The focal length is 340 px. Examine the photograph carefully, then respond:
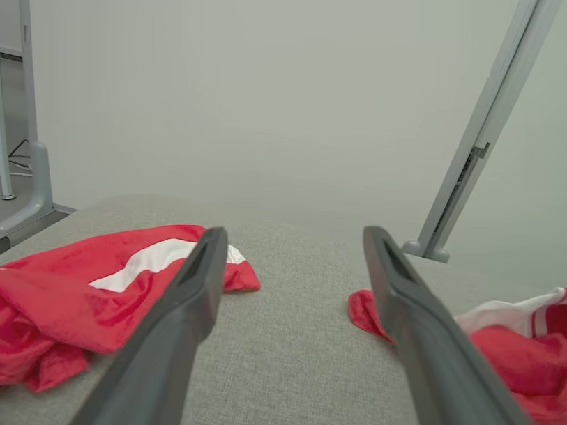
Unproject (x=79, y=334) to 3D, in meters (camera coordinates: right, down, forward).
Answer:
(-0.125, 0.076, 0.215)

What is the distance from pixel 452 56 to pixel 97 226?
672mm

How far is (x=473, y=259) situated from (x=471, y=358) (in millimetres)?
859

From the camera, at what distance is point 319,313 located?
31.5 cm

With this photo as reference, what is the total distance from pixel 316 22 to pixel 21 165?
1205 millimetres

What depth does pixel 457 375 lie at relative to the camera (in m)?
0.06

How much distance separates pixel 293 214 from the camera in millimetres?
836

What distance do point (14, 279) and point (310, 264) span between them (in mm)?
264

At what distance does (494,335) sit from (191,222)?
34.6 centimetres

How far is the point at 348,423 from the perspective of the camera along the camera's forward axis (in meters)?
0.22

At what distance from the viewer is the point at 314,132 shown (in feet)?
2.46

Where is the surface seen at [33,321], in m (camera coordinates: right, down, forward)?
(-0.146, 0.064, 0.204)

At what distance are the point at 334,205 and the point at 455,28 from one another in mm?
431

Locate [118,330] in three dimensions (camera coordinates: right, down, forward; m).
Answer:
(-0.114, 0.083, 0.244)

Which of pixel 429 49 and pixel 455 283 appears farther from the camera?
pixel 429 49

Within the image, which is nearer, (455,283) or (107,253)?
(107,253)

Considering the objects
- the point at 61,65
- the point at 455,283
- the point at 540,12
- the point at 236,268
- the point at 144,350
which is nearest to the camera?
the point at 144,350

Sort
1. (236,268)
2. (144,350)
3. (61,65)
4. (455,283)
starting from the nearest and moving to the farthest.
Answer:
(144,350), (236,268), (455,283), (61,65)

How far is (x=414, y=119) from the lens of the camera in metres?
0.70

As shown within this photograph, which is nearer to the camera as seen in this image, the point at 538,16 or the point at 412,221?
the point at 538,16

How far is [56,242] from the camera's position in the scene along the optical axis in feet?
1.20

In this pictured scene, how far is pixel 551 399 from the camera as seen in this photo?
0.699 ft

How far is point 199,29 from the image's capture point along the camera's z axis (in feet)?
2.32
